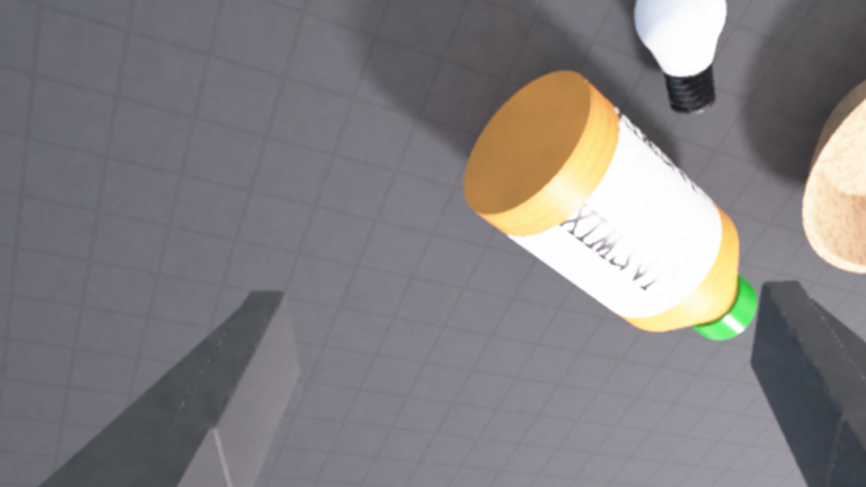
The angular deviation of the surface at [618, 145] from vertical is 35 deg.
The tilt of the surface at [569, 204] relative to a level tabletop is 3 deg.
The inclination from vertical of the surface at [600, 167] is 56 deg.
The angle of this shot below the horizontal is 51 deg.
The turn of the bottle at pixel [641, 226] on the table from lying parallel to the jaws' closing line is 48 deg.
